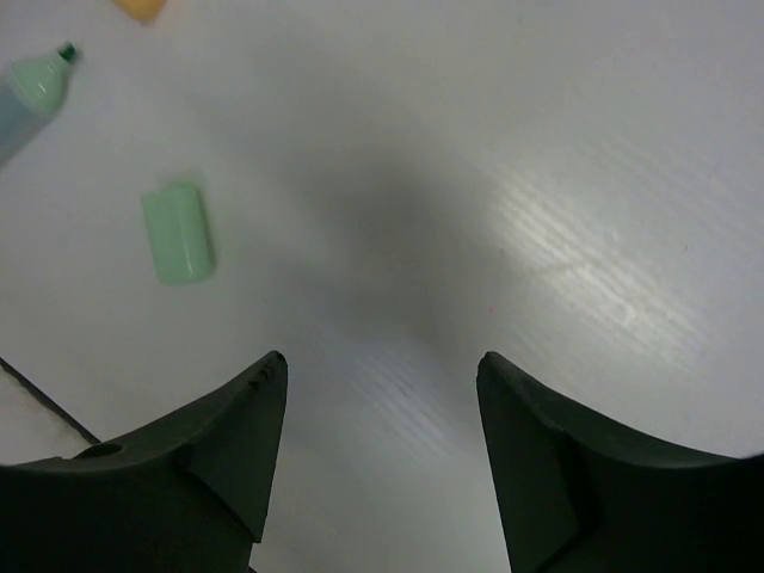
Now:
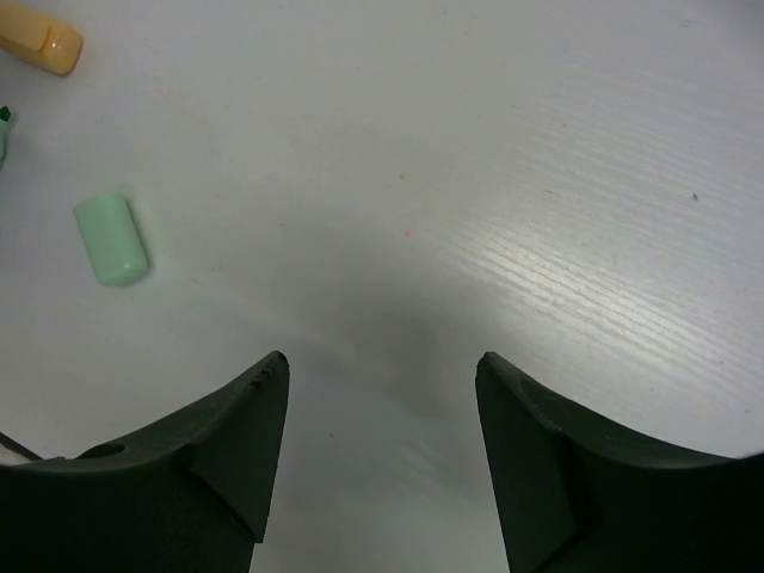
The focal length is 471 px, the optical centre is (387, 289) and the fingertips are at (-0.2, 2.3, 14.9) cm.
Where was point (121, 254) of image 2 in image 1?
[186, 256]
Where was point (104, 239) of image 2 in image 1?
[172, 236]
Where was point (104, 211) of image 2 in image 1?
[174, 208]
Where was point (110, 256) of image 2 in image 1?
[175, 256]
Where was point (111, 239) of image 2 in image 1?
[179, 238]
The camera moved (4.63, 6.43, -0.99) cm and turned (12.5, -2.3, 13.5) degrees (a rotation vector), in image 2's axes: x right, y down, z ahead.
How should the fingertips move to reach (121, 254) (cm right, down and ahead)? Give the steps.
In image 1: (186, 256)
Lens distortion: small
With the camera's turn undone = (186, 256) rotated by (-12.5, 2.3, -13.5) degrees = (214, 404)
Disparity in y = 404 - 254 = 150 px
Pixels from centre = 404 - 289 = 115 px
Depth = (focal length × move down - pixels from centre × move ahead) / disparity = (471 × 6.43 - 115 × (-0.99)) / 150 = (3028.53 - (-113.85)) / 150 = 3142.38 / 150 = 20.9 cm
Right of the camera ≈ -12.0 cm
Down from the camera ≈ -1.6 cm
Offset = (right, down, depth) - fingertips = (-12.0, -1.6, 20.9) - (-0.2, 2.3, 14.9) = (-11.8, -3.9, 6.0) cm
Is that point where the fingertips would close? no
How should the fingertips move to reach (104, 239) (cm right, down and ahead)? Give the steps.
In image 1: (172, 236)
Lens distortion: small
With the camera's turn undone = (172, 236) rotated by (-12.5, 2.3, -13.5) degrees = (198, 388)
Disparity in y = 388 - 239 = 149 px
Pixels from centre = 388 - 289 = 99 px
Depth = (focal length × move down - pixels from centre × move ahead) / disparity = (471 × 6.43 - 99 × (-0.99)) / 149 = (3028.53 - (-98.01)) / 149 = 3126.54 / 149 = 21.0 cm
Right of the camera ≈ -12.8 cm
Down from the camera ≈ -2.3 cm
Offset = (right, down, depth) - fingertips = (-12.8, -2.3, 21.0) - (-0.2, 2.3, 14.9) = (-12.6, -4.6, 6.1) cm
Is that point where the fingertips would close? no
